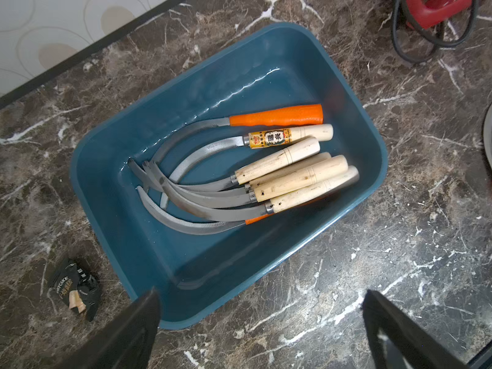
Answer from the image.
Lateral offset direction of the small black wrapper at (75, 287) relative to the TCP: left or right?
left
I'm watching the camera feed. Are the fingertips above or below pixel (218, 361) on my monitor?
above
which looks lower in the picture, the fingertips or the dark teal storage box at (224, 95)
the fingertips
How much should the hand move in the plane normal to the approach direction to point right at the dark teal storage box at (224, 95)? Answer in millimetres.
left: 58 millimetres, then up: 57 millimetres
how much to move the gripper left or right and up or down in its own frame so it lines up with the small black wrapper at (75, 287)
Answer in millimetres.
left: 252 millimetres, then down: 154 millimetres
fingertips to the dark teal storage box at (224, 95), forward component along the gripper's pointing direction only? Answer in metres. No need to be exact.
approximately 0.28 metres
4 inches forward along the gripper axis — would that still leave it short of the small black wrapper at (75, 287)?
yes
